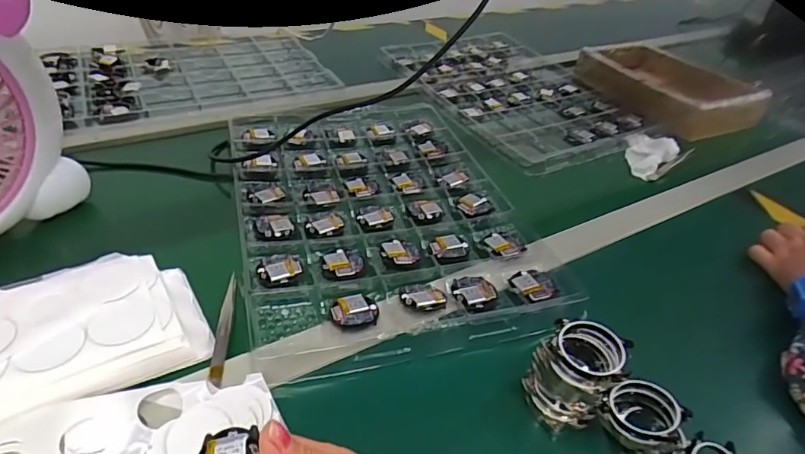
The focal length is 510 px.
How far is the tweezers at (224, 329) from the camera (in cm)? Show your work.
Opposite edges: (234, 272), (213, 385)
Actual span parallel to the image plane ≈ 9.8 cm
Apparent span = √((234 - 213)² + (385 - 272)²) = 115 px
Depth = focal length · actual span / apparent span = 510 · 9.8 / 115 = 43.5 cm
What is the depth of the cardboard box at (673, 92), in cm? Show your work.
Opposite edges: (578, 54), (757, 122)
Actual span parallel to the image plane ≈ 33.9 cm
Apparent span = √((757 - 578)² + (122 - 54)²) = 191 px
Depth = focal length · actual span / apparent span = 510 · 33.9 / 191 = 90.5 cm
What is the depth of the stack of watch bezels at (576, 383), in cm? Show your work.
Opposite edges: (610, 328), (537, 417)
Actual span parallel to the image plane ≈ 8.4 cm
Apparent span = √((610 - 537)² + (417 - 328)²) = 115 px
Depth = focal length · actual span / apparent span = 510 · 8.4 / 115 = 37.3 cm
